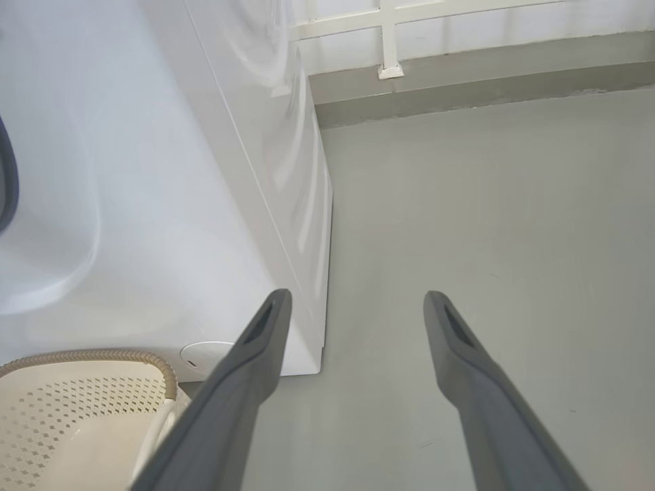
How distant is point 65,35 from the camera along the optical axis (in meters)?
0.158

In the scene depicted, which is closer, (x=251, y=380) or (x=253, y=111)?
(x=251, y=380)

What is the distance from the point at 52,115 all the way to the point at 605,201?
73.1 cm

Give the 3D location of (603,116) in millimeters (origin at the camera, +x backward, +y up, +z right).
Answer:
(-728, 307, 653)

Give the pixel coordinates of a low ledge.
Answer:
[525, 76]

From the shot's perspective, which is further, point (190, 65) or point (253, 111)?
point (253, 111)

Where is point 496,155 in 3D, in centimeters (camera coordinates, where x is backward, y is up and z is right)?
(-70.1, 19.7, 37.0)

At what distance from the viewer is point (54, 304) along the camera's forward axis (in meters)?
0.319

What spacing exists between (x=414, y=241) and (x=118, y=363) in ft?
1.466

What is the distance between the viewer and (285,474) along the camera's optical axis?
14.14 inches

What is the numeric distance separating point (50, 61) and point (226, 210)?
117 millimetres

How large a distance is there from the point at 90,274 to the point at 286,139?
225mm

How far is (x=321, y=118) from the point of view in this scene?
0.885 metres

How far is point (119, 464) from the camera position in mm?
413

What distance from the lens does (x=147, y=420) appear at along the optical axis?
0.427 meters

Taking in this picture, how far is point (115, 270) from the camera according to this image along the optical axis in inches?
10.98

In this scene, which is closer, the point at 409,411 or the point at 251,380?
the point at 251,380

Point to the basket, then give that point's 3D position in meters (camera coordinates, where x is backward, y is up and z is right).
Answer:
[68, 409], at (-0.430, -0.210, -0.331)

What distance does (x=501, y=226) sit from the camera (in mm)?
548
